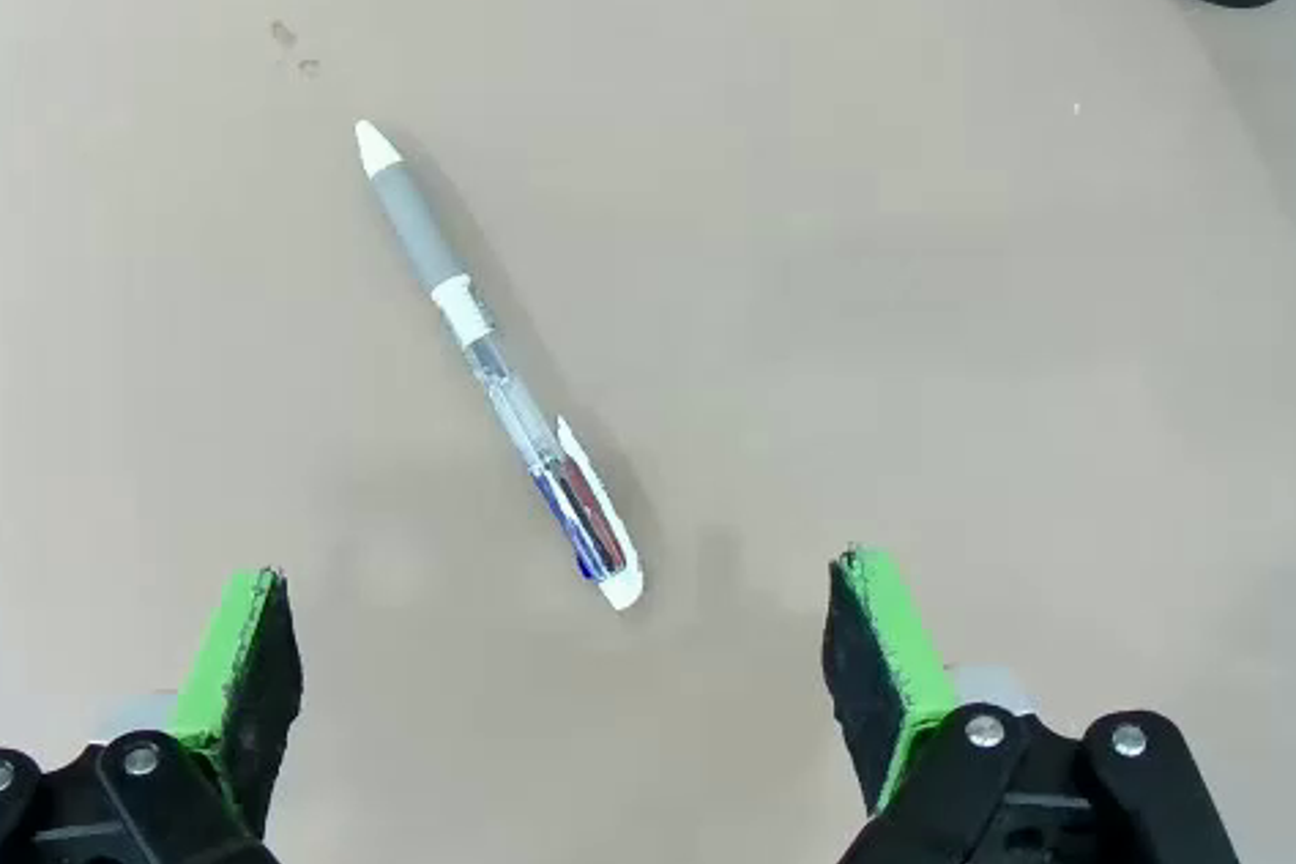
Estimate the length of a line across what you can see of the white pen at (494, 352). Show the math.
Physical span ≈ 13.9 cm
Edge pixels: (365, 121), (633, 601)
Span in the image = √((633 - 365)² + (601 - 121)²) = 550 px
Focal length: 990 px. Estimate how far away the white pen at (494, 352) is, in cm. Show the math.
Depth = focal length · physical span / span in the image = 990 · 13.9 / 550 = 25.0 cm
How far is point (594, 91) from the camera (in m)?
0.254
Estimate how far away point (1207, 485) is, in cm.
21.9
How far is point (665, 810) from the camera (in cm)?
23.0
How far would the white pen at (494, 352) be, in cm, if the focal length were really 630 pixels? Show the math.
Depth = focal length · physical span / span in the image = 630 · 13.9 / 550 = 15.9 cm
